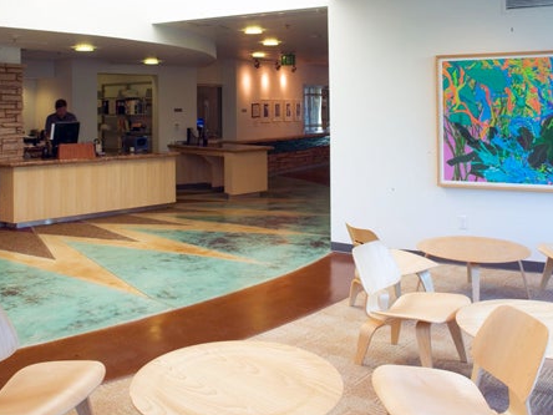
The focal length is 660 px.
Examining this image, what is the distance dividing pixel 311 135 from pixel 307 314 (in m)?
13.4

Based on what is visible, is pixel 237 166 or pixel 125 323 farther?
pixel 237 166

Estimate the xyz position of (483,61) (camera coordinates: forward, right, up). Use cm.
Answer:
(658, 203, 143)

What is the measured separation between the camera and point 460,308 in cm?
394

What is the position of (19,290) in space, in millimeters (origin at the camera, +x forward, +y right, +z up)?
(5887, -2337, -758)

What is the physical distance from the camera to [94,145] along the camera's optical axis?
9.94 m

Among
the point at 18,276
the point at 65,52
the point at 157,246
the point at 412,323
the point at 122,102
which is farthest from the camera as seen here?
the point at 122,102

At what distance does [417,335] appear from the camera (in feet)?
12.8

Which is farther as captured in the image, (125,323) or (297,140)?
(297,140)

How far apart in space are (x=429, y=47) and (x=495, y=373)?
15.5ft

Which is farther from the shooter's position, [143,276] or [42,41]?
[42,41]

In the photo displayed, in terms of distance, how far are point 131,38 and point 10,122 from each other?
2.16m

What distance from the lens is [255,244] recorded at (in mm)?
7971

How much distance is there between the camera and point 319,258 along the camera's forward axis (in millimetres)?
7275

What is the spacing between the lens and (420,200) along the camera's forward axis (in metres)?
7.04

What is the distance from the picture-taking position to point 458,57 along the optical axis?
21.9 ft

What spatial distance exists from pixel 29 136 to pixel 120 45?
4596 mm

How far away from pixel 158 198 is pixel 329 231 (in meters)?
3.33

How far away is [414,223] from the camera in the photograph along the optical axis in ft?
23.3

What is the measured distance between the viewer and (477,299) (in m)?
5.10

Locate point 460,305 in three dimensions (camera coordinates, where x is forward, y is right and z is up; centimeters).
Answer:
(406, 112, -60)

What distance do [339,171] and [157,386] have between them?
17.0 ft

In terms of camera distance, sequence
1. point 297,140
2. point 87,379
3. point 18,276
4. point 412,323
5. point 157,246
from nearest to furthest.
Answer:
1. point 87,379
2. point 412,323
3. point 18,276
4. point 157,246
5. point 297,140
